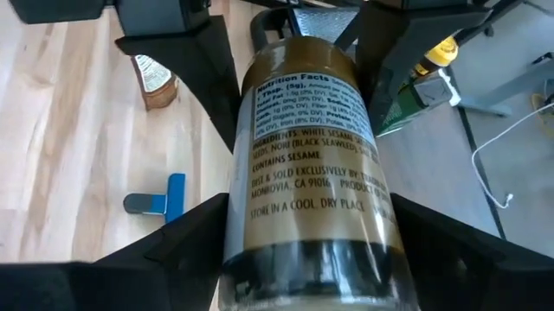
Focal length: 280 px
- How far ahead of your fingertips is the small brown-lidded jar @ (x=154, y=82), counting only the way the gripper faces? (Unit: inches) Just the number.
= 9.9
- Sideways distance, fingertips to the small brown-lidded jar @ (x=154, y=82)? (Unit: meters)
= left: 0.167
